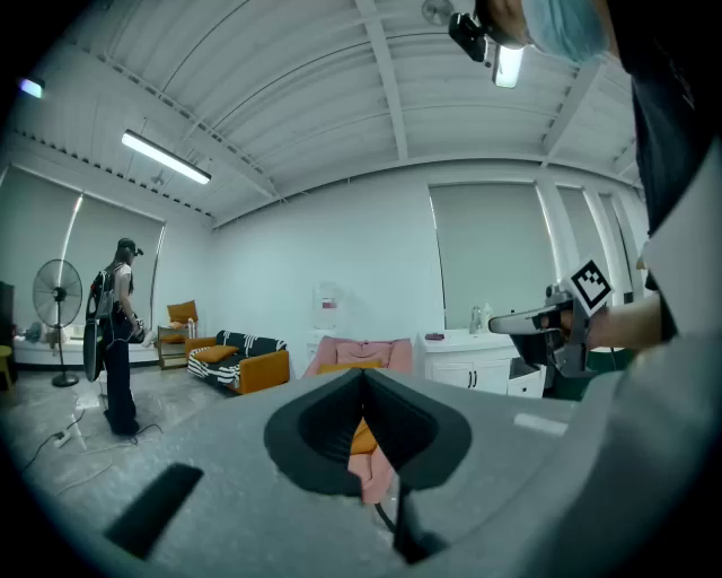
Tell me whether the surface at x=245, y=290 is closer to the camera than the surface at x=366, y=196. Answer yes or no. No.
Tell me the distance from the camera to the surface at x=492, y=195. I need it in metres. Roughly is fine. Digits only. 1.7
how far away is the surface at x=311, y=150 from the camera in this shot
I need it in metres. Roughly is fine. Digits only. 1.7
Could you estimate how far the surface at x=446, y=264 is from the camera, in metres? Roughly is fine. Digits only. 1.7
